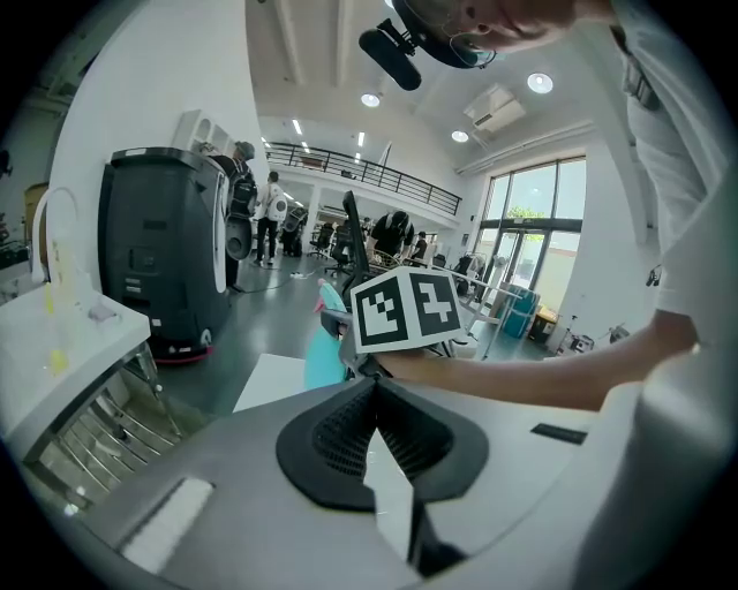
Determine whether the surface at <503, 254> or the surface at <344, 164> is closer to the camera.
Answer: The surface at <503, 254>
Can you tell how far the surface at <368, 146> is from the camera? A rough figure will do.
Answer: Approx. 5.0 m
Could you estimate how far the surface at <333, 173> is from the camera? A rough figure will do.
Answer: Approx. 4.8 m
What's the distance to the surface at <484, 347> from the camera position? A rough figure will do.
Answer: Approx. 2.0 m
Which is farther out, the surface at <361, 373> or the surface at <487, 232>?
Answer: The surface at <487, 232>
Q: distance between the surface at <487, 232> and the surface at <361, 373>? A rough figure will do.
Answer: Approx. 6.3 m
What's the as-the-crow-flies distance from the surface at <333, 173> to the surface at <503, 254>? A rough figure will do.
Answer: Approx. 5.7 m
